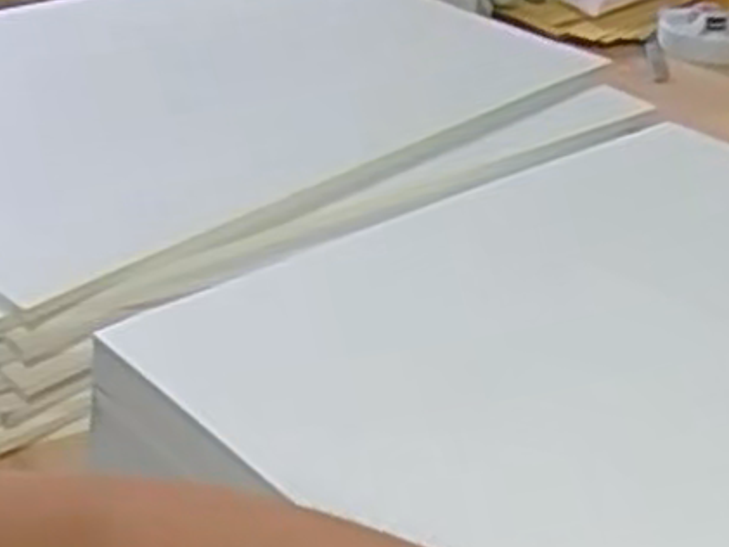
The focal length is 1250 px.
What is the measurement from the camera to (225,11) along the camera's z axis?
1.078m

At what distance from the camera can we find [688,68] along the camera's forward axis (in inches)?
48.46

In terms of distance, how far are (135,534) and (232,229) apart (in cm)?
38.7

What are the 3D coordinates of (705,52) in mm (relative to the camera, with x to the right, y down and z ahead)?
(337, -218, 1247)

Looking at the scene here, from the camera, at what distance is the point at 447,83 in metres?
1.086

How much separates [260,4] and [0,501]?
809mm

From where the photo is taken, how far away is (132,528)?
1.047 feet

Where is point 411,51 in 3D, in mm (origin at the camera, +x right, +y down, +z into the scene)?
(40, -192, 1086)

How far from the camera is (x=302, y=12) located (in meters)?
1.079

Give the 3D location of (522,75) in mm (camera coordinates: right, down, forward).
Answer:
(128, -161, 1020)

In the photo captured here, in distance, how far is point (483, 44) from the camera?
1059mm

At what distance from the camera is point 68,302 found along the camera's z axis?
62.1 centimetres

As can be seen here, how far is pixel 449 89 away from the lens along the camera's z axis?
1088 mm

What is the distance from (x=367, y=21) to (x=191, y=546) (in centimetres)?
81.9

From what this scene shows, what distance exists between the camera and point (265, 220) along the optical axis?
70.6 cm

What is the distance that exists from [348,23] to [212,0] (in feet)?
0.389
